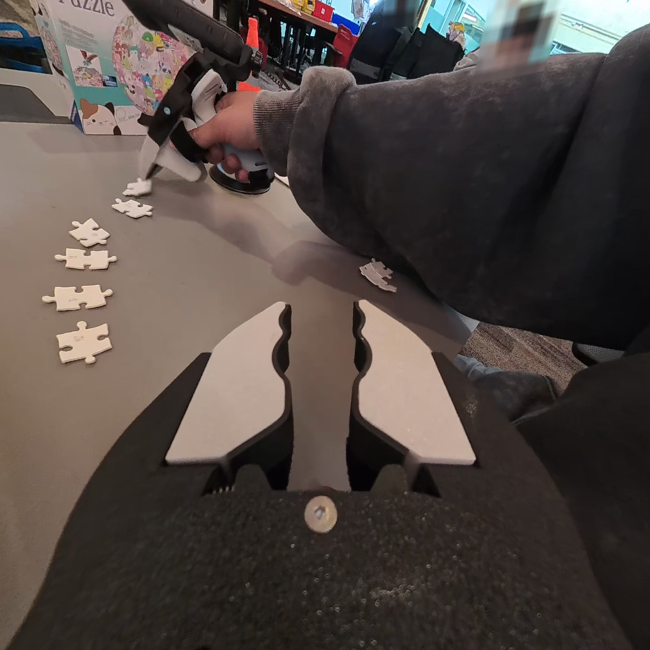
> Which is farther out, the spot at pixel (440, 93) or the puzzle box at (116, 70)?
puzzle box at (116, 70)
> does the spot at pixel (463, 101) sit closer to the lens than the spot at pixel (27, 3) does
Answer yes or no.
yes
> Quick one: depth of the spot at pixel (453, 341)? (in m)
0.339
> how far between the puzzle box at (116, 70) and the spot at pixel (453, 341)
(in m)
0.551
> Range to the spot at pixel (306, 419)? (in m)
0.217
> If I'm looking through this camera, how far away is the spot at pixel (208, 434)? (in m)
0.067
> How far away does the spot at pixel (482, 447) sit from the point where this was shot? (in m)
0.064
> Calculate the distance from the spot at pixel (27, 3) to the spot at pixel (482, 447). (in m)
4.722
